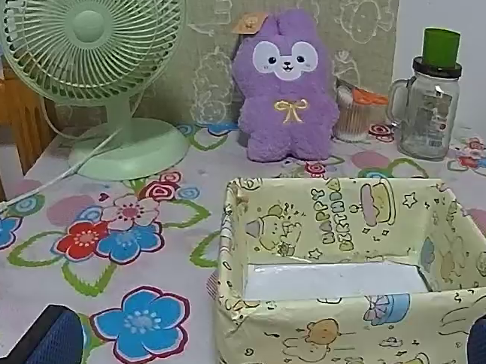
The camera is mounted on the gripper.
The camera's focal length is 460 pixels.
Question: Turn the picture upside down. Is the green lid now to the left or right of the green desk fan?
Answer: left

Question: Would you be wrong to say the green lid is in neither the centre nor the right of the picture?
Answer: yes

Question: If the green desk fan started tipping sideways toward the purple plush bunny, which side of the green desk fan, left or right as the camera sees it, would need a brace?
Answer: right

